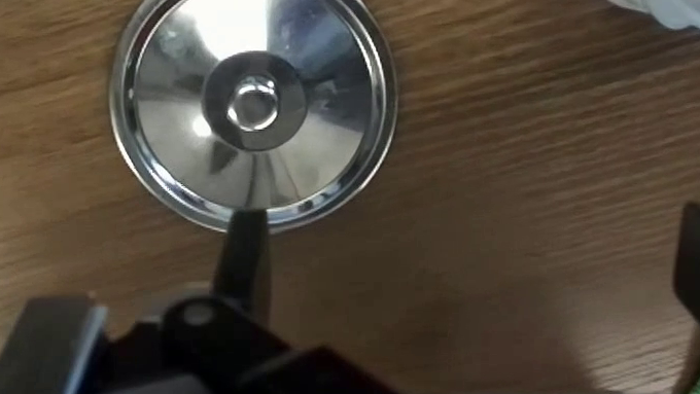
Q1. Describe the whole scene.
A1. A shiny, round metal lid with a knob in its centre lies on a brown wood-grain surface. Dark gripper parts reach in from the bottom left and the right edge. Part of something white and crumpled shows in the top right corner.

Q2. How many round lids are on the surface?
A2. Just one.

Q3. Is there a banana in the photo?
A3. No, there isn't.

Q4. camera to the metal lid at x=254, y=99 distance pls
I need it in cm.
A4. 26.7

